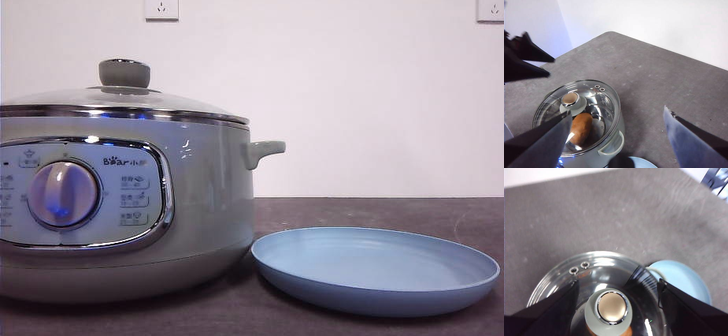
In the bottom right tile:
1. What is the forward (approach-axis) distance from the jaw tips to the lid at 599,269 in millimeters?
174
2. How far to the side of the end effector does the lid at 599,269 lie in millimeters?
40 left
